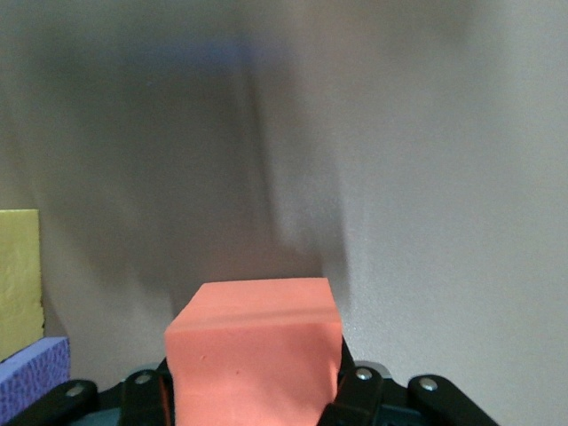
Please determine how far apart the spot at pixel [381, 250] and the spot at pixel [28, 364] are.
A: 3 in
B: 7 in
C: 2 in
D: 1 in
B
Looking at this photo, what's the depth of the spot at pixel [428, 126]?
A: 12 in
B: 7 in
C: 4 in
B
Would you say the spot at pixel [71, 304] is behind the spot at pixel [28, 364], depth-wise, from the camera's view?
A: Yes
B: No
A
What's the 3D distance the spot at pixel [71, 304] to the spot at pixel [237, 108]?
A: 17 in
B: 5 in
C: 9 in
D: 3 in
B
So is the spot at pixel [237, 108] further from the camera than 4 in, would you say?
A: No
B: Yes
B
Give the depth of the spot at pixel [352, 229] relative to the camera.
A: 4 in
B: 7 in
B
